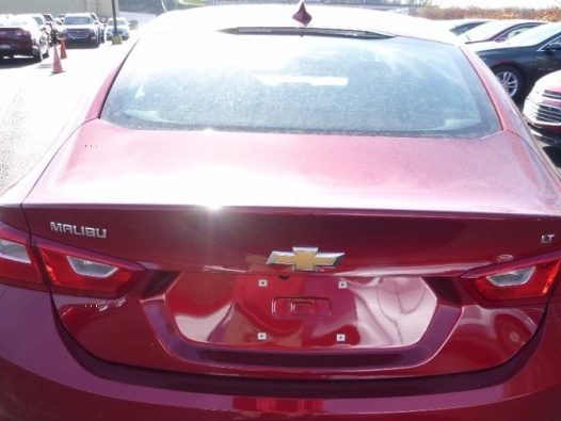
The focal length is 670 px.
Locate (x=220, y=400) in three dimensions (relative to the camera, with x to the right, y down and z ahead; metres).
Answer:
(-0.15, 0.49, 1.69)

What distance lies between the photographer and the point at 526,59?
40.1ft

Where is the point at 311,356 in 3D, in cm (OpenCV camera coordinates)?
(8, 38, 172)

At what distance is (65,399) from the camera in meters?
1.76

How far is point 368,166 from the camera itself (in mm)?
1960

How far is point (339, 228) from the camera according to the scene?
1.64 meters

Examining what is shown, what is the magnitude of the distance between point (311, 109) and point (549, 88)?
21.9 feet

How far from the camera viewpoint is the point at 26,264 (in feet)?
5.91

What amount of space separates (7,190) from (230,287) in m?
0.80

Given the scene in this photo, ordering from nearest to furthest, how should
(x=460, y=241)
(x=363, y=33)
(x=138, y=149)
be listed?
(x=460, y=241)
(x=138, y=149)
(x=363, y=33)

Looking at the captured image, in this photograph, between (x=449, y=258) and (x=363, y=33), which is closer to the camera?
(x=449, y=258)

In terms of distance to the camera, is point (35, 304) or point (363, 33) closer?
point (35, 304)

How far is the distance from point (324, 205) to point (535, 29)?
42.8 feet

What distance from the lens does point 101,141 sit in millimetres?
2177

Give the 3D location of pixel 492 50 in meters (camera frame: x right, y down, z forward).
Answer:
(3.87, -2.92, 12.30)

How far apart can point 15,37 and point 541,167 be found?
22291 millimetres

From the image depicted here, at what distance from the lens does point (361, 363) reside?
5.64 feet

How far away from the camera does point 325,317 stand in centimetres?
170

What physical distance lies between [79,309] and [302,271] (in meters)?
0.61

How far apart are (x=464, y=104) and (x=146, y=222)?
54.7 inches

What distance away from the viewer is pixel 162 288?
1.72m

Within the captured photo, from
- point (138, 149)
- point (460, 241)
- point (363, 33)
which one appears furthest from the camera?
point (363, 33)

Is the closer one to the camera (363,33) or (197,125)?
(197,125)
